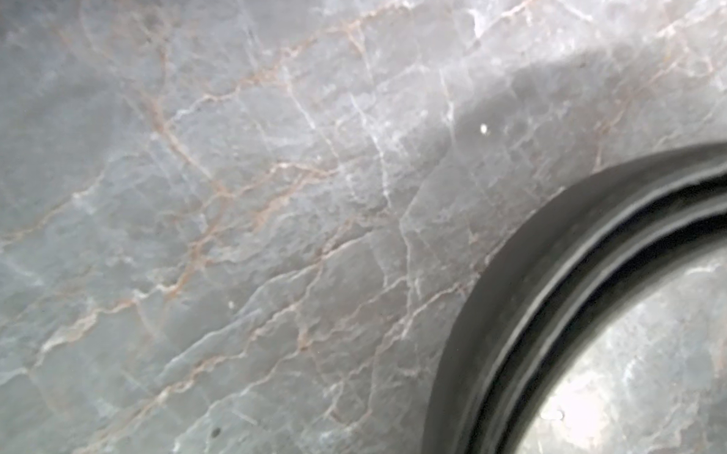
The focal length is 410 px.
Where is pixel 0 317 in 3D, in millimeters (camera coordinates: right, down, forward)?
(-72, 18, 101)

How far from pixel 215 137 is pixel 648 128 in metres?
0.11

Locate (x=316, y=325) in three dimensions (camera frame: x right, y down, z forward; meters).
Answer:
(-0.010, 0.022, 0.100)

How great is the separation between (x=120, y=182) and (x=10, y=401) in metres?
0.05

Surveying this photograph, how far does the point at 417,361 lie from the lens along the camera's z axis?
0.10 metres

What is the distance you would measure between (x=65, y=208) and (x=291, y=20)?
0.06 metres

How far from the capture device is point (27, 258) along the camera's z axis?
0.330 feet

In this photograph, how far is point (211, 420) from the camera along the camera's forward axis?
0.330 feet

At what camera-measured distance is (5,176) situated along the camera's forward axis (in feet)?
0.33

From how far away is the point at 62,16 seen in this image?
0.326 feet

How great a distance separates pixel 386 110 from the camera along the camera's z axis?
9.8 cm

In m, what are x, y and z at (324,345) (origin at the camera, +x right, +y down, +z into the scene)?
(-0.008, 0.026, 0.100)

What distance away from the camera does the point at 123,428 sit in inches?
3.98

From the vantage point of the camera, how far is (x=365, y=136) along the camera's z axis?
0.323ft

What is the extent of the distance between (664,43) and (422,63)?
0.07 meters

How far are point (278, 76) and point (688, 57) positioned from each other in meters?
0.11

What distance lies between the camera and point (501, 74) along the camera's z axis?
9.7 cm
